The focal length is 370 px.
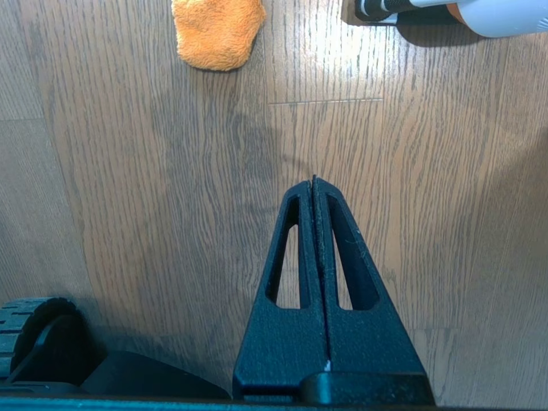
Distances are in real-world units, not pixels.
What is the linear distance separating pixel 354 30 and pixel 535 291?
0.42m

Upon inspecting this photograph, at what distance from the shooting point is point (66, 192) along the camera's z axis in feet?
1.47

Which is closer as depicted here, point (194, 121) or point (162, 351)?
point (194, 121)

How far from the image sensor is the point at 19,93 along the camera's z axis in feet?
1.34

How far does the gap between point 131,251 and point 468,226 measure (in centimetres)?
43.2

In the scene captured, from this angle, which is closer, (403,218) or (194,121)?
(194,121)

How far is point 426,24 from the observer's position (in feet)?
1.24

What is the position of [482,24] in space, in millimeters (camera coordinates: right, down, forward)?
(156, -136, 270)

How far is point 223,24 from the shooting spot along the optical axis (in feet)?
1.15

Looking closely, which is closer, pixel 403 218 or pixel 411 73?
pixel 411 73

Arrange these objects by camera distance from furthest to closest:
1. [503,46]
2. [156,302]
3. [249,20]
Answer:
1. [156,302]
2. [503,46]
3. [249,20]

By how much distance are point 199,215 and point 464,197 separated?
326mm

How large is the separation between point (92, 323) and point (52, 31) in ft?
1.23

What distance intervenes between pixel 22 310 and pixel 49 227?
0.10m

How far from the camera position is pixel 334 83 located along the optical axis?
15.75 inches

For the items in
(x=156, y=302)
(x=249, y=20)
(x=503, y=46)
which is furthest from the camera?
(x=156, y=302)

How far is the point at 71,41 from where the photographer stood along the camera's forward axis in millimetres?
388

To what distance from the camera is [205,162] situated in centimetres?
43.3

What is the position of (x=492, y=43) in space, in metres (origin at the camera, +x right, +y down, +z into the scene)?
(0.234, -0.173, 0.384)

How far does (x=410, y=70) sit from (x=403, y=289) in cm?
27.8

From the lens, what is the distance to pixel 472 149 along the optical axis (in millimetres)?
424

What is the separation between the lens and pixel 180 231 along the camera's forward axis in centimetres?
46.4

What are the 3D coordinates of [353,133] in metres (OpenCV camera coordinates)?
(0.090, -0.083, 0.419)
